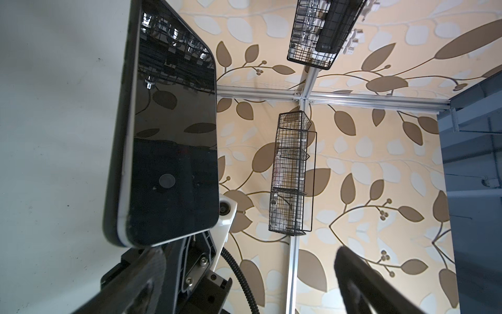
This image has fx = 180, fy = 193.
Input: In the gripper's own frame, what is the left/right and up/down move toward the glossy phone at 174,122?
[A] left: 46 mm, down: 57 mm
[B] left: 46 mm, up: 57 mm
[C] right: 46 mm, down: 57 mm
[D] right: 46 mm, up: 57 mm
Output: [B] left: 46 mm, up: 57 mm
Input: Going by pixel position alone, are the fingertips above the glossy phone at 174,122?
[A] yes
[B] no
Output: [B] no
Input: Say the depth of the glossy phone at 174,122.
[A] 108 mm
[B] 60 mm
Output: [A] 108 mm
